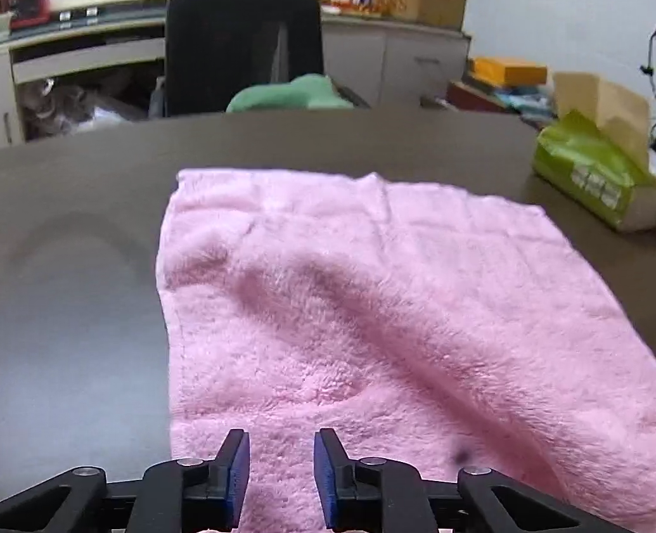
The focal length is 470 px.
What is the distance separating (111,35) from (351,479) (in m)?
1.533

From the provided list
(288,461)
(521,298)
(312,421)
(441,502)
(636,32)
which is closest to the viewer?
(441,502)

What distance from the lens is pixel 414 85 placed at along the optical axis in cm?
170.6

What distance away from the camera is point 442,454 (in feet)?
0.544

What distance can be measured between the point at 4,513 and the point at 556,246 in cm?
36.9

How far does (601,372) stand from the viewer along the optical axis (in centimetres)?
22.3

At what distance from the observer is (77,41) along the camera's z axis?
1179 mm

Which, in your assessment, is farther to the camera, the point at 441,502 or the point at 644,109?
the point at 644,109

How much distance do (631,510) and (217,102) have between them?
1.288m

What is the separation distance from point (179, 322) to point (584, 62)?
157.7cm

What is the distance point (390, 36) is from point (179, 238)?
5.139 ft

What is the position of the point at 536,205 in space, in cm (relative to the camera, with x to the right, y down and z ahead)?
(19.8, -6.3, 41.8)

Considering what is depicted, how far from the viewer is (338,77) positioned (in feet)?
5.152

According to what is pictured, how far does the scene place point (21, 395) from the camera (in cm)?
17.4

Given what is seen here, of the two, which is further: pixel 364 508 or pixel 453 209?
pixel 453 209

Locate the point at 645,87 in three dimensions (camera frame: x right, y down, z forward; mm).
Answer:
(947, -562, 1098)

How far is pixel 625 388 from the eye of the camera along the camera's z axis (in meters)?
0.214

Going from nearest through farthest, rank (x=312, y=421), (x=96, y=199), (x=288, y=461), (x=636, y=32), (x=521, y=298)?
(x=288, y=461) < (x=312, y=421) < (x=521, y=298) < (x=96, y=199) < (x=636, y=32)

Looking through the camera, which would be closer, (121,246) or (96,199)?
(121,246)

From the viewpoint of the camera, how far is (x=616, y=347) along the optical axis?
0.810ft

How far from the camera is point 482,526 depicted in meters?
0.075

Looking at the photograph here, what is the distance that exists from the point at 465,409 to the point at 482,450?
0.019 metres

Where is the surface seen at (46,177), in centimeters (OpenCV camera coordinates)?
(-24.7, -8.7, 36.3)
